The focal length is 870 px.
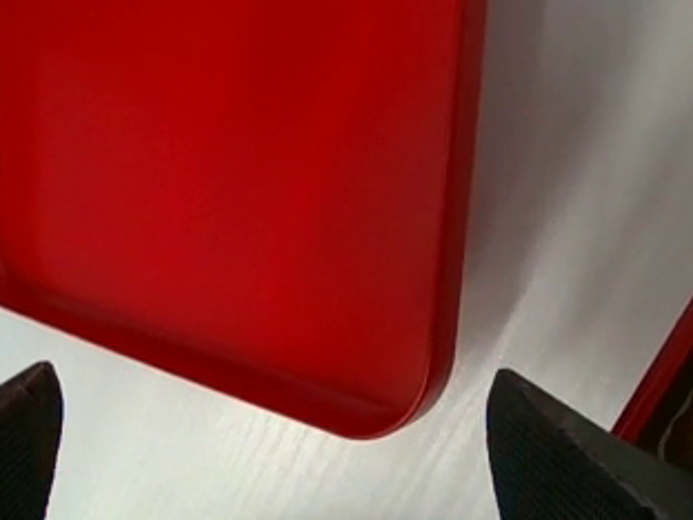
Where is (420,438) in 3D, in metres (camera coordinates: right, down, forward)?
(0.019, 0.046, 0.223)

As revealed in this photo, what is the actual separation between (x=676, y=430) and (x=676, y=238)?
0.055 metres

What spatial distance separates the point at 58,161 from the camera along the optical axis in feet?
0.882

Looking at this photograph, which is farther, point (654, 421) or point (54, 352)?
point (54, 352)

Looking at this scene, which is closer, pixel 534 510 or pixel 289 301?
pixel 534 510

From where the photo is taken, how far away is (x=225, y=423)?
254 millimetres

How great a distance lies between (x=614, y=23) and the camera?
0.189 m

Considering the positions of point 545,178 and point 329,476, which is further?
point 329,476

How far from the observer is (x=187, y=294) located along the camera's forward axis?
0.814ft

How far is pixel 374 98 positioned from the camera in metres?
0.211

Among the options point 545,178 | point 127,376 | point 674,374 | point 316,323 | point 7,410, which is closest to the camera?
point 7,410

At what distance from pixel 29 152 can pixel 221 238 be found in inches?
3.22

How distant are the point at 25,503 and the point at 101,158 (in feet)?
0.505

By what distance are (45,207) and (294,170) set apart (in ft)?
0.319

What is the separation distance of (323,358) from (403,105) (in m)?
0.068

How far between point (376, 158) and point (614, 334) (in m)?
0.068

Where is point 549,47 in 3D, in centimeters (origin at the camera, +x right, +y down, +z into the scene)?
(4.4, -4.7, 19.6)

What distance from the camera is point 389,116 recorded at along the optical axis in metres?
0.210

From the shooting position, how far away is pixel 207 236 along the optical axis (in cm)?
24.2

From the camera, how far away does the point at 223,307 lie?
0.243 meters

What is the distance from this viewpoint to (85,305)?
270 millimetres

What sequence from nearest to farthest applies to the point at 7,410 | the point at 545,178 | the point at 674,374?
the point at 7,410 < the point at 674,374 < the point at 545,178

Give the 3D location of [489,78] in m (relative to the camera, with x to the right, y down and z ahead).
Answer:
(0.033, -0.041, 0.203)
